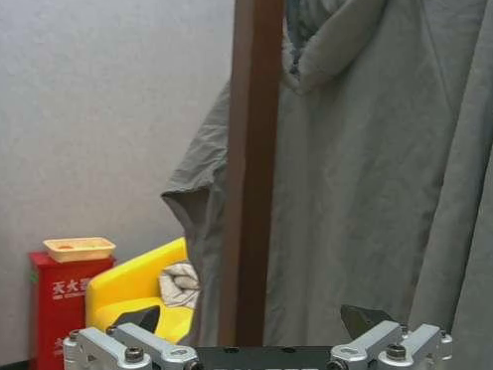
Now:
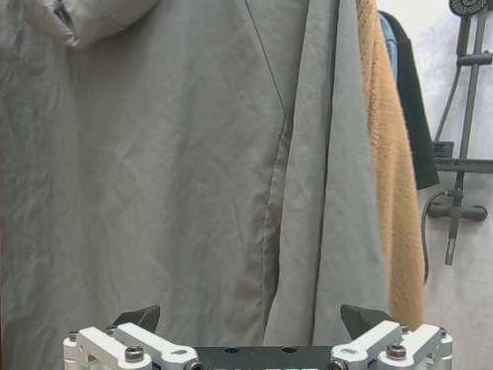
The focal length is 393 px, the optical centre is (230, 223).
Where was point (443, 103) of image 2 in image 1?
out of view
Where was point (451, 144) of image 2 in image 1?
out of view
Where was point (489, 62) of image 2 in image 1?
out of view
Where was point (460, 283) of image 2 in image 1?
out of view
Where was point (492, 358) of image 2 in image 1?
out of view
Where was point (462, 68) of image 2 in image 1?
out of view
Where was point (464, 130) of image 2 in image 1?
out of view
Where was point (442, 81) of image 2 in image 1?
out of view
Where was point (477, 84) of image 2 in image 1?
out of view
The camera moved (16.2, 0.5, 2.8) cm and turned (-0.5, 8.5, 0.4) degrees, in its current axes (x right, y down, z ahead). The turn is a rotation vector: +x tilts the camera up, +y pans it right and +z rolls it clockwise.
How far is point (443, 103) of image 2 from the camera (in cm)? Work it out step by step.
Match in image 1: out of view, so can't triangulate
Estimated depth ~ 144.5 cm
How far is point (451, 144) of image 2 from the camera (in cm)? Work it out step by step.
Match in image 1: out of view, so can't triangulate
Estimated depth ~ 135.3 cm
